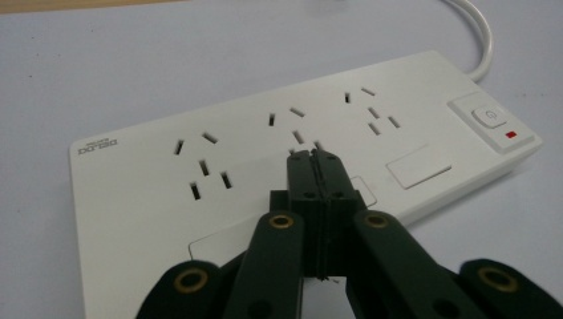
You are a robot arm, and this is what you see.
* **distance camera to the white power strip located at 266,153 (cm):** 12.7
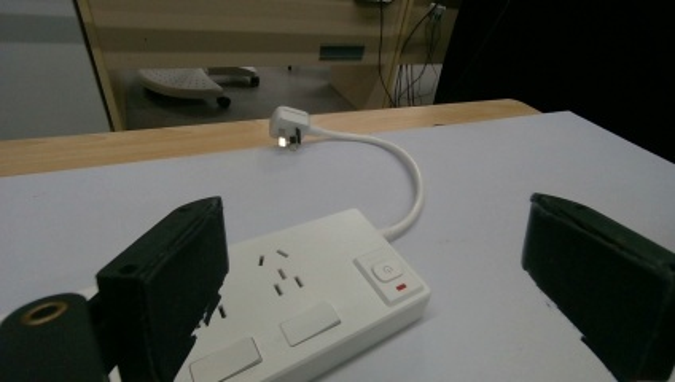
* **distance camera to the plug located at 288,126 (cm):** 34.5
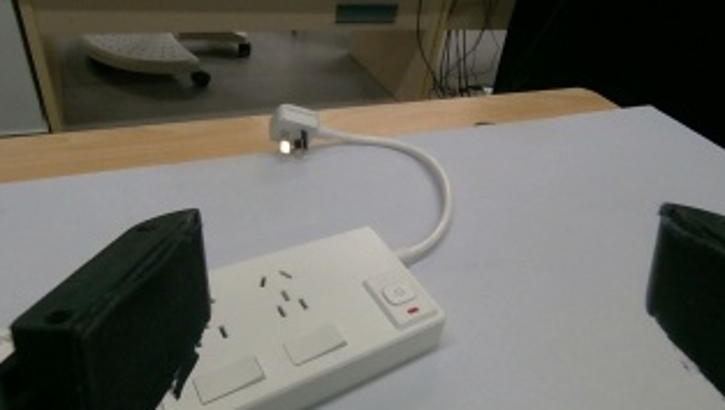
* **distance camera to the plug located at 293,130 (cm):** 42.1
